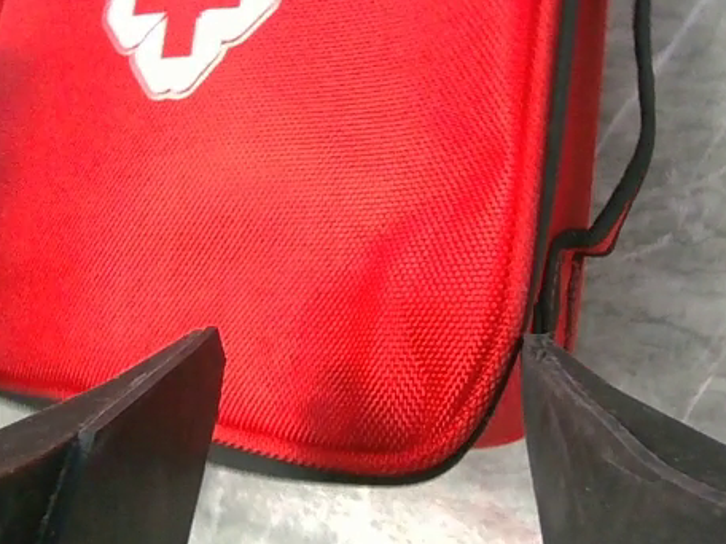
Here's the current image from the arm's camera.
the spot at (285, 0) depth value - 19 centimeters.
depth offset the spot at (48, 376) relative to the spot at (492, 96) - 5 centimeters.
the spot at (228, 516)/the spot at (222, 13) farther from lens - The spot at (228, 516).
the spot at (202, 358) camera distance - 14 centimeters.
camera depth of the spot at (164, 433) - 12 centimeters.
